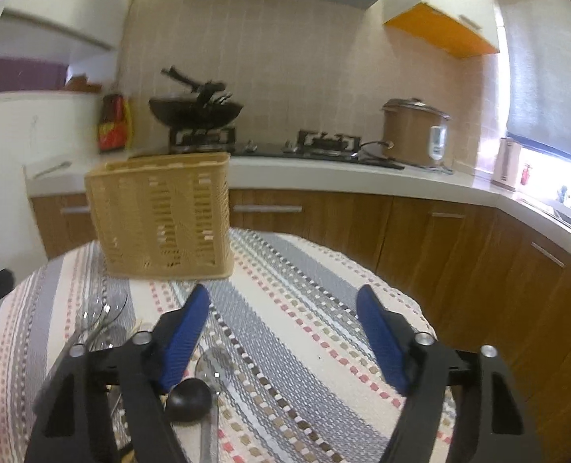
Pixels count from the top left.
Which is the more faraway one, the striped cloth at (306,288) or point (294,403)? The striped cloth at (306,288) lies farther out.
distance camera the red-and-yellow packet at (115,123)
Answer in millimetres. The depth is 712 mm.
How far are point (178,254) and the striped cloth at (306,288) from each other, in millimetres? Looks like 160 mm.
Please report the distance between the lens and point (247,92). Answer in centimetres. The camera is 90 cm from point (247,92).
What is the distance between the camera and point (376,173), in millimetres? Depth: 499 mm.
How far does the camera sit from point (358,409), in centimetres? Its depth is about 15 cm.
